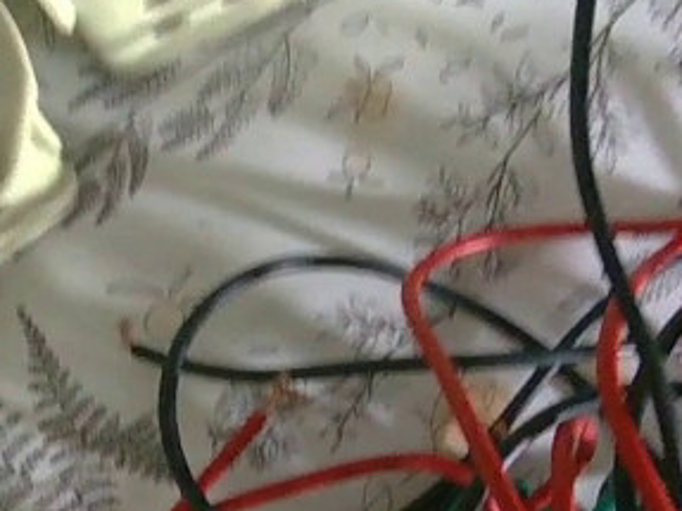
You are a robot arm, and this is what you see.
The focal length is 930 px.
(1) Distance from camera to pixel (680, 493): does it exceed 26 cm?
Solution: Nope.
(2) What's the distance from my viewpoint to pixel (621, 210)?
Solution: Roughly 20.1 cm.
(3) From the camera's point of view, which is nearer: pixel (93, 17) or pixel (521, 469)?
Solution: Pixel (93, 17).
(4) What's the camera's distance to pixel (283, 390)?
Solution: Roughly 19.1 cm.
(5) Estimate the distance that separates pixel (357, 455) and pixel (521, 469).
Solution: Roughly 3.2 cm.
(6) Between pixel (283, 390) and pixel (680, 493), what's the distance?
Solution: Roughly 7.7 cm.
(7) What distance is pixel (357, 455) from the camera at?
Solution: Roughly 19.1 cm.
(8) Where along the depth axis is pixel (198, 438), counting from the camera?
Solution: Roughly 18.8 cm.
